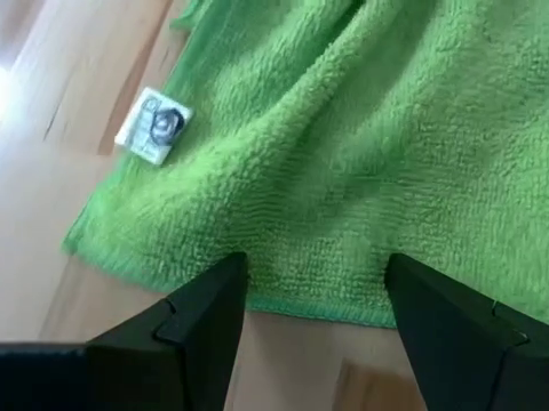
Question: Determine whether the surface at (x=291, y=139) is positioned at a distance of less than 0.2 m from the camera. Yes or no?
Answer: yes

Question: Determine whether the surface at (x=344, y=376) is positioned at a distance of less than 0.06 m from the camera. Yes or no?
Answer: no

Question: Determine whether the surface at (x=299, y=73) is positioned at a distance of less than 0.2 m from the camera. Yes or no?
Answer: yes

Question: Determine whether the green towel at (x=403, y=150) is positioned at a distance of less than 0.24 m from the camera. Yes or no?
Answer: yes

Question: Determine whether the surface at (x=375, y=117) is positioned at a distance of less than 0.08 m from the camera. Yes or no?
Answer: no

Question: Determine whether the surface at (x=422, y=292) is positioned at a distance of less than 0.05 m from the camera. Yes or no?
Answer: no

